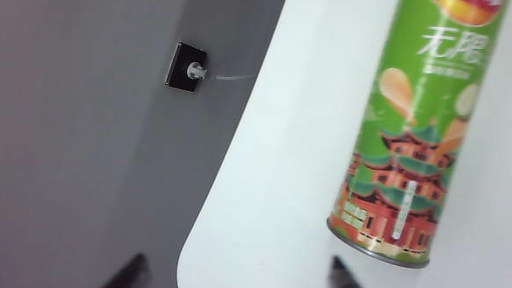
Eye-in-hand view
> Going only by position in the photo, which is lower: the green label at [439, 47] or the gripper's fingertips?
the gripper's fingertips
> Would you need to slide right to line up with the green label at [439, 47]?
yes
